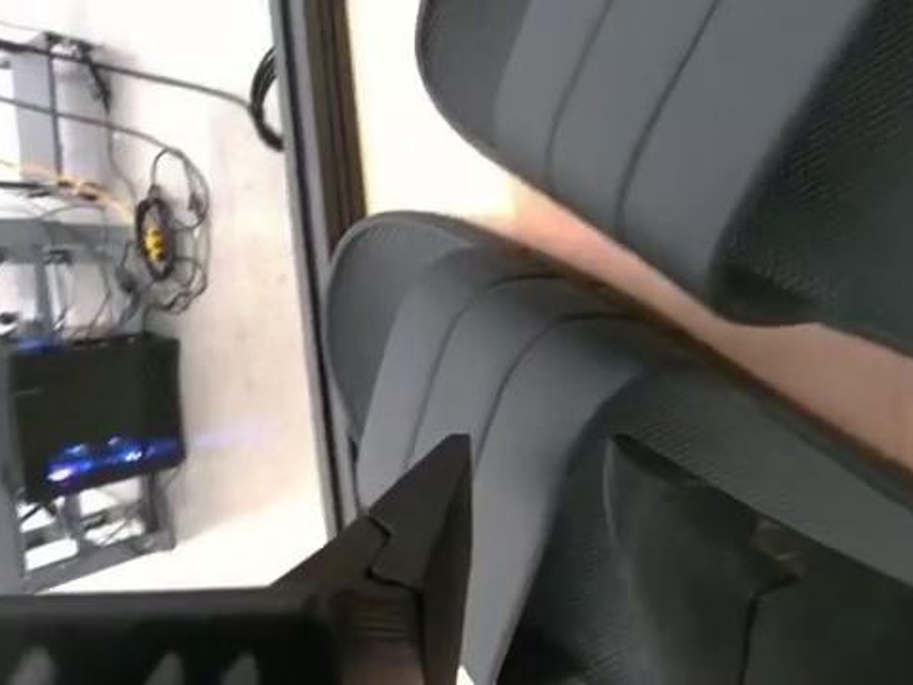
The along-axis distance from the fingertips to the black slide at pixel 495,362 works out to 0.012 m.
